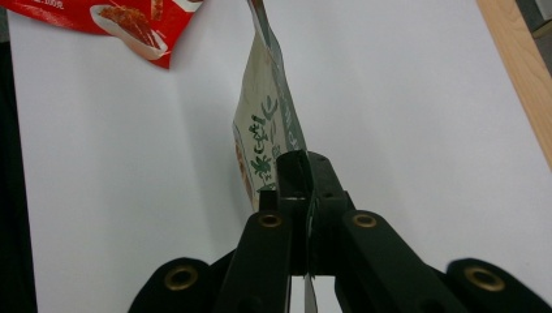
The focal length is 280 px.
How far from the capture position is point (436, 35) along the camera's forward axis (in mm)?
323

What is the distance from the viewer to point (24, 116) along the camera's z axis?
23.6 centimetres

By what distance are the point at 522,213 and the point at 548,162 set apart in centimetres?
9.3

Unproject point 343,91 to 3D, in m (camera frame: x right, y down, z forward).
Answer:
(0.069, -0.065, 0.288)

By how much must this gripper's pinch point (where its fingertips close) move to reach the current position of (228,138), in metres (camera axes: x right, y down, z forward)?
(-0.052, -0.022, 0.147)

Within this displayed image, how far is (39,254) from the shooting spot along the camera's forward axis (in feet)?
0.708

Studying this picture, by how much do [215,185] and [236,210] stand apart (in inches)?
1.11

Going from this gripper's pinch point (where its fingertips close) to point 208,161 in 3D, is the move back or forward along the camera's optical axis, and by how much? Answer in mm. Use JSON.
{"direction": "forward", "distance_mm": 139}

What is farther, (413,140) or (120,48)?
(413,140)

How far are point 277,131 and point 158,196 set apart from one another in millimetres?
167

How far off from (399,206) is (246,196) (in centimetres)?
14.5

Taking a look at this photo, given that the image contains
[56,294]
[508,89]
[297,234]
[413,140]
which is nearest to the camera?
[297,234]

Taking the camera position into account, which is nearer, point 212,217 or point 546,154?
point 212,217

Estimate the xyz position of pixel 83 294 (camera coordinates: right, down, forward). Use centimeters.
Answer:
(-14.6, 10.5, 21.4)

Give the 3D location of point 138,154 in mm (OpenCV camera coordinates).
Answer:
(-118, -1, 244)

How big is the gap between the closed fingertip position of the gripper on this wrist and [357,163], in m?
0.175

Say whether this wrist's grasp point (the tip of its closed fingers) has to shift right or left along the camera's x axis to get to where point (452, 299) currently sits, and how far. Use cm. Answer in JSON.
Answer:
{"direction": "right", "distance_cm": 2.1}

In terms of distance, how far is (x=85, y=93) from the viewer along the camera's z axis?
248 millimetres

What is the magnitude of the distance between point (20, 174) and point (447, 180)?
41.9 cm

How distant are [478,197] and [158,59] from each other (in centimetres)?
33.8

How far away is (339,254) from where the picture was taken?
0.073m

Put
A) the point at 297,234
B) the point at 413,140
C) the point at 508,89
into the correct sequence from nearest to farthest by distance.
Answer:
1. the point at 297,234
2. the point at 413,140
3. the point at 508,89

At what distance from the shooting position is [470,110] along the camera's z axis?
30.6cm

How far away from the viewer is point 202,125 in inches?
10.16

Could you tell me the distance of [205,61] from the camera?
0.273 metres

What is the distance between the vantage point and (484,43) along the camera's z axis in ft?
1.084
